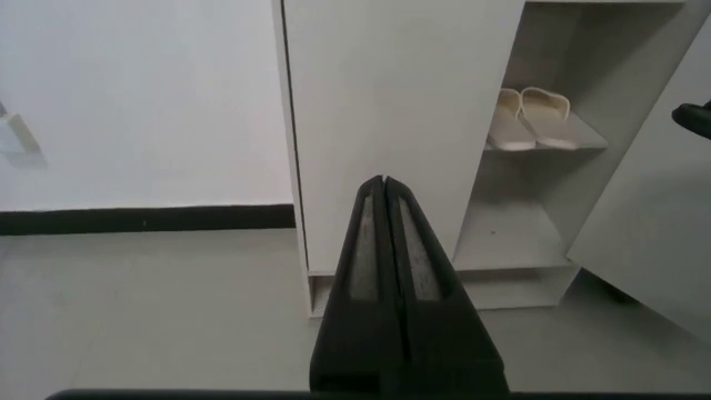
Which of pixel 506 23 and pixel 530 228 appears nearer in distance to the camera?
pixel 506 23

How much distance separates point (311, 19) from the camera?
354mm

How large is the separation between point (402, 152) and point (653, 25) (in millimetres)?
379

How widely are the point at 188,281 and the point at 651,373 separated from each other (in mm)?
915

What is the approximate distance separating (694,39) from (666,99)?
2.68 inches

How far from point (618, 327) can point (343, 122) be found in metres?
0.706

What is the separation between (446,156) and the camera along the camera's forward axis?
1.546 feet

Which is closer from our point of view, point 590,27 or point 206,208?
point 590,27

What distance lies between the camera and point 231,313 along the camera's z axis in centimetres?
71.9

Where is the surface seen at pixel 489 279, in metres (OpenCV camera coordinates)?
(0.284, 0.154, 0.767)

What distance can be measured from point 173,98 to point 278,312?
0.455 meters

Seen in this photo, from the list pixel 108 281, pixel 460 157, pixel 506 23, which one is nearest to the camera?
pixel 506 23

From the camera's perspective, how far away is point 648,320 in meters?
0.740

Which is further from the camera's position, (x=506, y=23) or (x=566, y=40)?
(x=566, y=40)

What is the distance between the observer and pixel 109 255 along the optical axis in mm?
817

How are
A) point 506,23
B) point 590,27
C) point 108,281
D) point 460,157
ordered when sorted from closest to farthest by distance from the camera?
point 506,23 → point 460,157 → point 590,27 → point 108,281

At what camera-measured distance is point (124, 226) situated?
33.30 inches

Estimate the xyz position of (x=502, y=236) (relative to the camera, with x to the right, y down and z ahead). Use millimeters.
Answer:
(285, 57, 701)

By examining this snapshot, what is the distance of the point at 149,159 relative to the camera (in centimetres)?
75.4

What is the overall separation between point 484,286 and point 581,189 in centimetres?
25.8

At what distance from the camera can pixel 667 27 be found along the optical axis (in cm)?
46.3

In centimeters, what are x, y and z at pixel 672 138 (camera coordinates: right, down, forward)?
(41.1, -8.8, 46.7)

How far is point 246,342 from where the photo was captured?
2.219ft
